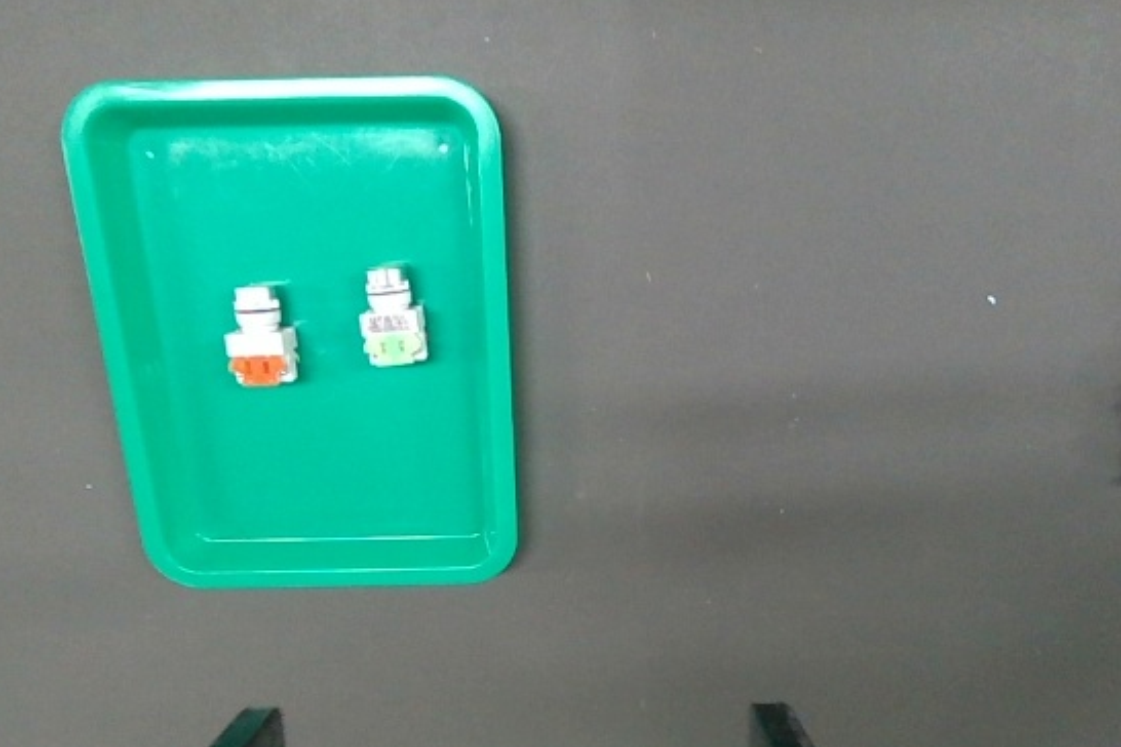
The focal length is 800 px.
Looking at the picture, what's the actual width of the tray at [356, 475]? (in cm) roughly 26.1 cm
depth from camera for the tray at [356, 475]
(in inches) roughly 22.5 in
